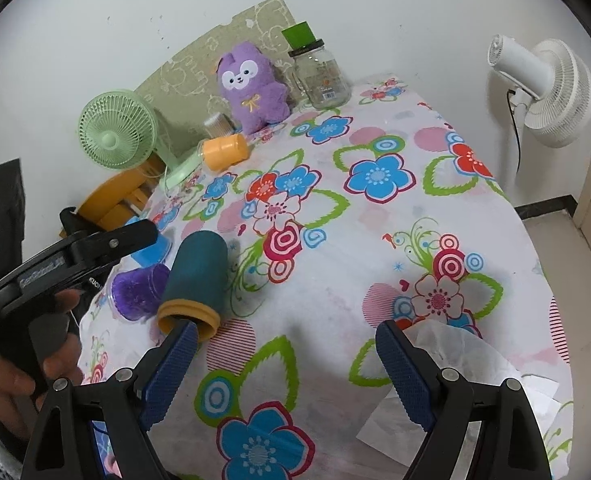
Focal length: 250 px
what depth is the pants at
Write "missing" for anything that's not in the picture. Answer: missing
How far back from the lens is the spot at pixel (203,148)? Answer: It's about 434 mm away.
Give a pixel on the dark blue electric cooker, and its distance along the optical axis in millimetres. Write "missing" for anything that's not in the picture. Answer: missing
